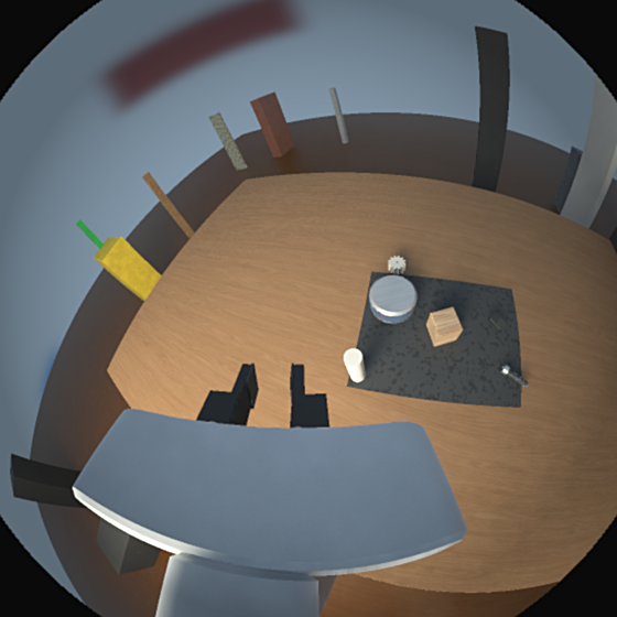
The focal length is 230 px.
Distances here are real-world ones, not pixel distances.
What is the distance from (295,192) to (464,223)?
0.535 meters

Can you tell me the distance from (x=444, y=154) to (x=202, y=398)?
2.779 m

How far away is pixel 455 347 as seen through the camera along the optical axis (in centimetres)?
33.0

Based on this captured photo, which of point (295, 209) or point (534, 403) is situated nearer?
point (534, 403)

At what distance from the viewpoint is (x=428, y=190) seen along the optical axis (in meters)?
0.557

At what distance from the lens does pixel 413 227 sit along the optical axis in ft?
1.619

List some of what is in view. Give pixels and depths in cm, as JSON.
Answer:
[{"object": "can", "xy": [392, 299], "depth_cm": 37.3}, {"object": "bolt", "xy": [513, 375], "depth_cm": 25.9}, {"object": "cube", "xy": [444, 326], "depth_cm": 31.4}, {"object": "gear", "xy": [397, 264], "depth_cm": 42.5}, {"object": "cylinder", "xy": [354, 364], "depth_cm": 28.1}]

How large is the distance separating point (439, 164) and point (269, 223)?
6.663 feet

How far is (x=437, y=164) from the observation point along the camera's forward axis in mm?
1663

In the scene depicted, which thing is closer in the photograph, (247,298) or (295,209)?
(247,298)

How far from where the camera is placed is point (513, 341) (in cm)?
29.5

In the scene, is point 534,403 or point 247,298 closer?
point 534,403

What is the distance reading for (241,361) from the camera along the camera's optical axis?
434mm

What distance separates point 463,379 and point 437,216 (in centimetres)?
40.6

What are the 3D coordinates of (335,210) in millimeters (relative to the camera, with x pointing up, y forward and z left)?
(271, 600, -75)

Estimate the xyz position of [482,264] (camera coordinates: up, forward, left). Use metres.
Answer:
(0.093, 0.391, -0.371)

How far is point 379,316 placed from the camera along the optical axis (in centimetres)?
38.6

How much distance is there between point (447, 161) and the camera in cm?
166.7
